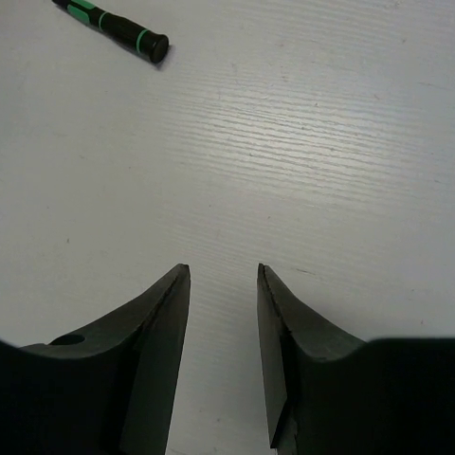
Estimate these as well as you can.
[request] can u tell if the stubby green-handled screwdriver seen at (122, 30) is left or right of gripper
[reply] left
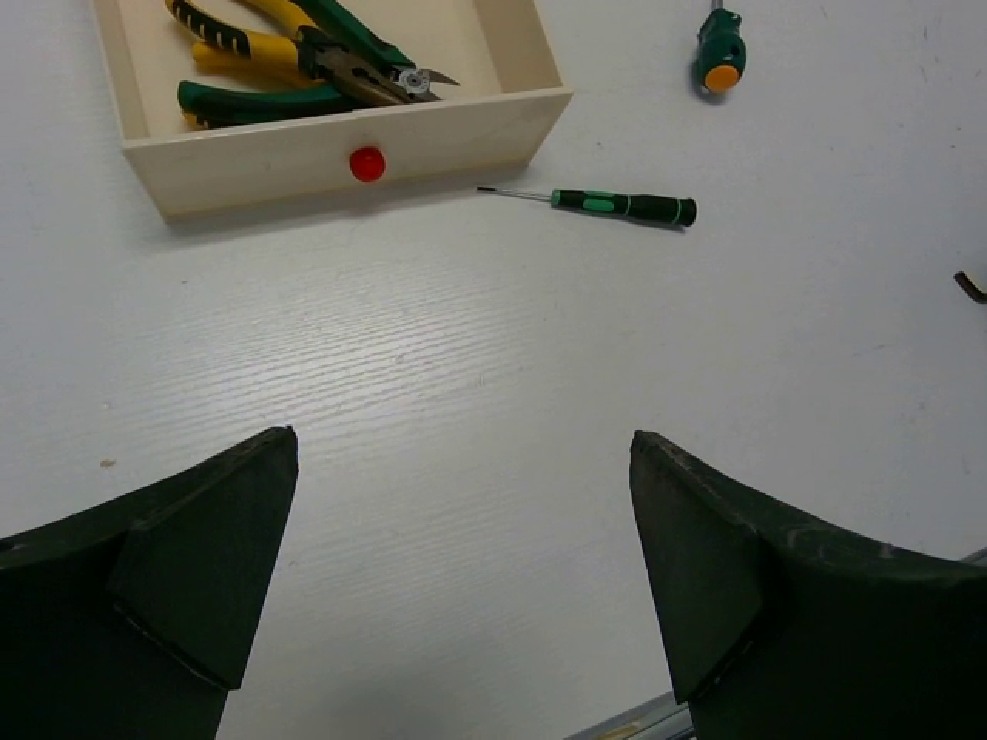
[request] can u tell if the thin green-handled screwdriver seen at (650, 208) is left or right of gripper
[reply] right
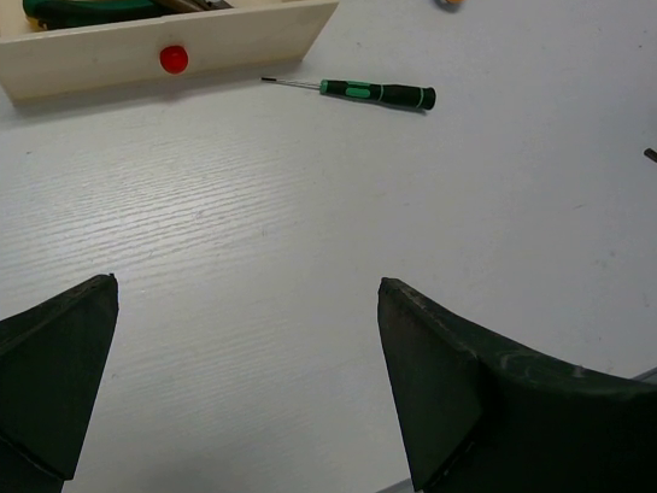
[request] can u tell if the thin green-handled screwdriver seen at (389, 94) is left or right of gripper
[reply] right
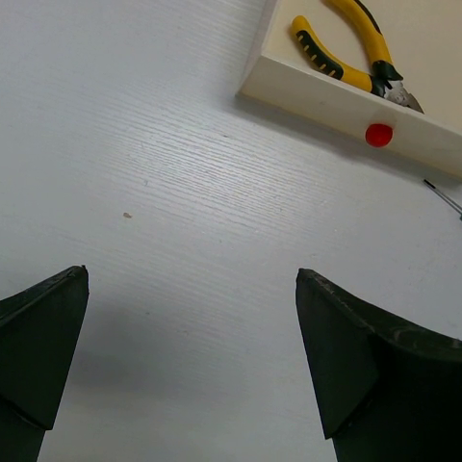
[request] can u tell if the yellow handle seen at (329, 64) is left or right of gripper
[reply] right
